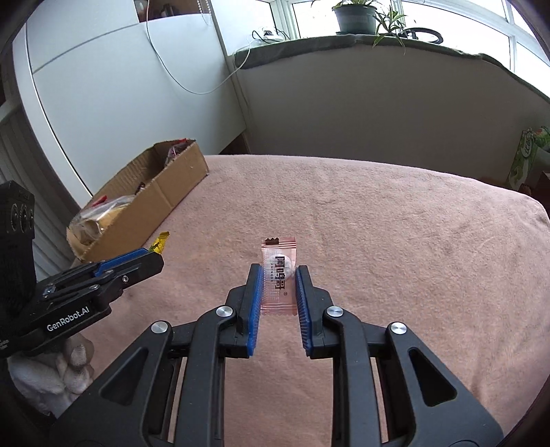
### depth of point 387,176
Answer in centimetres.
24.5 centimetres

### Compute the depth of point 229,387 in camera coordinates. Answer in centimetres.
12.1 centimetres

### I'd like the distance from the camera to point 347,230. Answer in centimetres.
20.5 centimetres

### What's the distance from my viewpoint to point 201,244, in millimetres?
235 millimetres

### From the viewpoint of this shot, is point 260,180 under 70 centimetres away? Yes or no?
yes

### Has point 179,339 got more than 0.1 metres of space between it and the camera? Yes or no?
no

